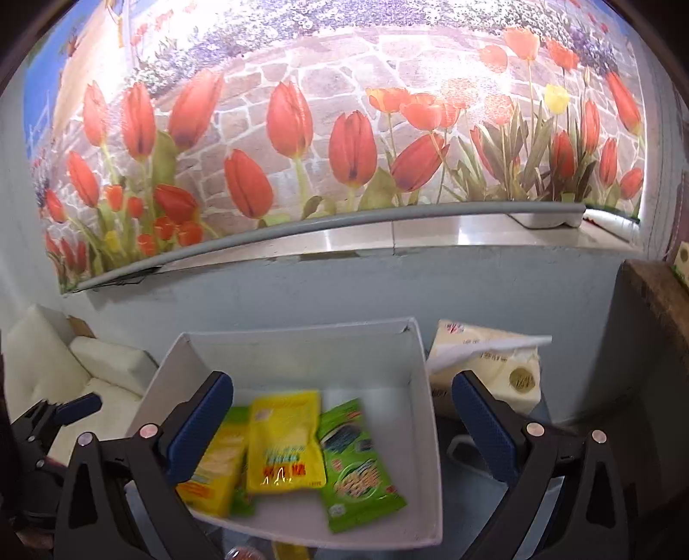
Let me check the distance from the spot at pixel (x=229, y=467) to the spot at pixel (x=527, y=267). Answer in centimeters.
Around 49.4 centimeters.
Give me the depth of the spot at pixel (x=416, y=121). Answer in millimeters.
Depth: 257 millimeters.
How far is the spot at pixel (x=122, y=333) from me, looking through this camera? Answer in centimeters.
Around 64.3 centimeters.
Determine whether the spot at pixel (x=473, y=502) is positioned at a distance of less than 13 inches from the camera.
Yes.
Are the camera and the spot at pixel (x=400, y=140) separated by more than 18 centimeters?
Yes.
